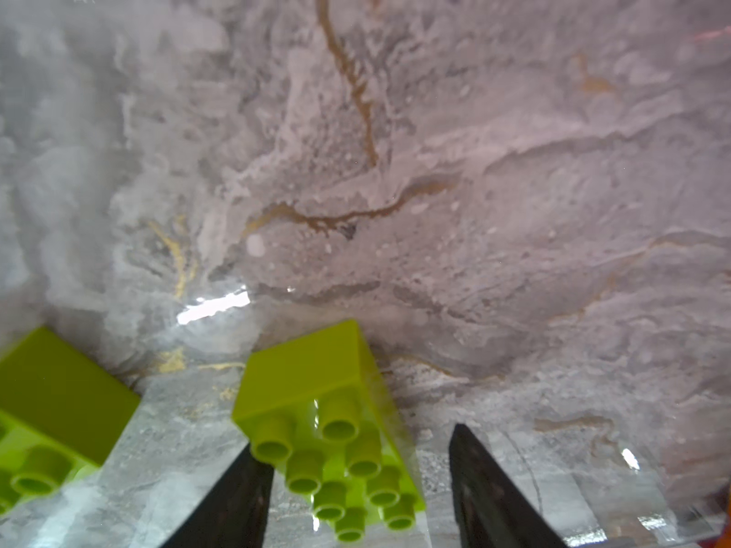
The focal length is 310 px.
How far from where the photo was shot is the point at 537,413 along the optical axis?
0.366ft

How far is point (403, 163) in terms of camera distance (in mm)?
63

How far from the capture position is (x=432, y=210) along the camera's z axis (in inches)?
2.71

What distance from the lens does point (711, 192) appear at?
0.238 feet

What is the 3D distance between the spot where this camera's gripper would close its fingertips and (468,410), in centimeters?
3.9

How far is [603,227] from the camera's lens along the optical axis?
7.5 centimetres

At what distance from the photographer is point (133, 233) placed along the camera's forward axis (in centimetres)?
6.6

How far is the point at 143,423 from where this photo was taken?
0.319ft

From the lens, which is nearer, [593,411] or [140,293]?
[140,293]

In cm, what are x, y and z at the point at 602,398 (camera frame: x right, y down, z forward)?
(8.3, 4.1, 11.0)

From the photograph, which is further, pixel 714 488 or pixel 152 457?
pixel 714 488

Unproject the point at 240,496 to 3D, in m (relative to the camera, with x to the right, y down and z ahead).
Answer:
(-0.030, 0.049, 0.073)

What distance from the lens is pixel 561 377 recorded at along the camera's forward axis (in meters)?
0.10

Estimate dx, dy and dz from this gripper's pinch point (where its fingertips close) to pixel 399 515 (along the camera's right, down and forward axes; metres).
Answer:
(0.012, 0.018, -0.004)

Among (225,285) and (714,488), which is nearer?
(225,285)

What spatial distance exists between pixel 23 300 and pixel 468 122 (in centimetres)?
10.8

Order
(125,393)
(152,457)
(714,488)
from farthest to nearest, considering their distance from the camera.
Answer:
(714,488)
(152,457)
(125,393)

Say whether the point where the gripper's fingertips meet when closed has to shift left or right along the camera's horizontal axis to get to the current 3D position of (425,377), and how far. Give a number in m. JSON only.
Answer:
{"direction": "right", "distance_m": 0.020}

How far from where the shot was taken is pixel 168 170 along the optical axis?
6.0 centimetres

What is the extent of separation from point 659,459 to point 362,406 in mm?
150

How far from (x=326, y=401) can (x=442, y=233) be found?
4.5cm

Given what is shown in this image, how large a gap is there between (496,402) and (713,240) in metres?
0.07

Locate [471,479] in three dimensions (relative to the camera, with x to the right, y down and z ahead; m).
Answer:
(0.029, 0.052, 0.085)

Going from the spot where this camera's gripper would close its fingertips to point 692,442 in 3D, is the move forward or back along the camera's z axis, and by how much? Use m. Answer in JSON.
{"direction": "forward", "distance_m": 0.034}

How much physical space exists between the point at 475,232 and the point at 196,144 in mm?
62

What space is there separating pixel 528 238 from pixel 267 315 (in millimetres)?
67

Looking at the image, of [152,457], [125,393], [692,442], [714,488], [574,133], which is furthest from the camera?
[714,488]
